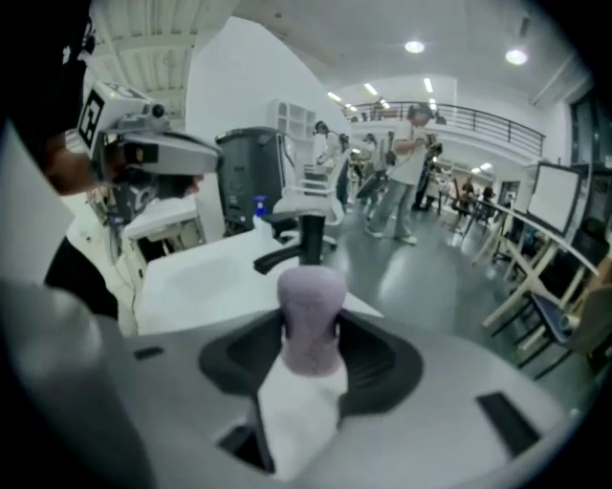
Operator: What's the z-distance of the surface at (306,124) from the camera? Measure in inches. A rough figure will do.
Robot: approx. 93 in
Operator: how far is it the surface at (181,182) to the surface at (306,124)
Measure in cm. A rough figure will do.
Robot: approx. 312 cm
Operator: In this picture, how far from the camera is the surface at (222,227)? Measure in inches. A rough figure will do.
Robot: approx. 58 in
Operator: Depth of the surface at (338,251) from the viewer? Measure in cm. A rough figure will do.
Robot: approx. 138 cm
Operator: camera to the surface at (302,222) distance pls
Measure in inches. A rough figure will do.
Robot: approx. 8 in
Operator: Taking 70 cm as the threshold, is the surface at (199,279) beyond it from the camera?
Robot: no
